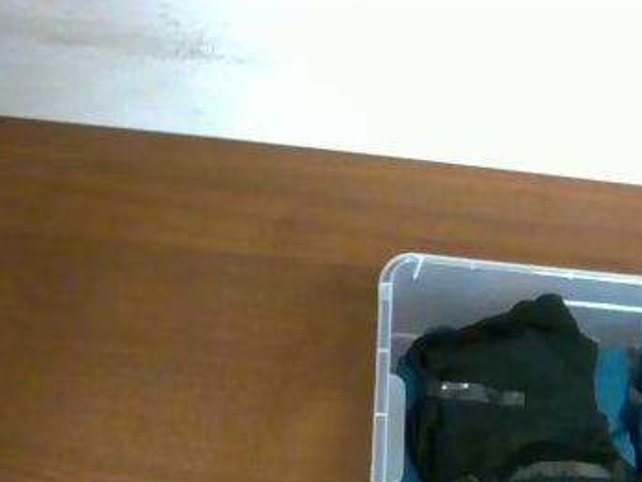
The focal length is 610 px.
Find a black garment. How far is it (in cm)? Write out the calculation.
Location: (520, 466)
Edges: (409, 453), (596, 405)
Size in the image = sqrt((596 - 409)^2 + (453 - 405)^2) = 193 px
Real size ≈ 14.7 cm
Distance = focal length * real size / size in the image = 610 * 14.7 / 193 = 46.5 cm
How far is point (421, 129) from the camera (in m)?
0.659
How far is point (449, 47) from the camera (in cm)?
55.5
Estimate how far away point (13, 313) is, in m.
0.615
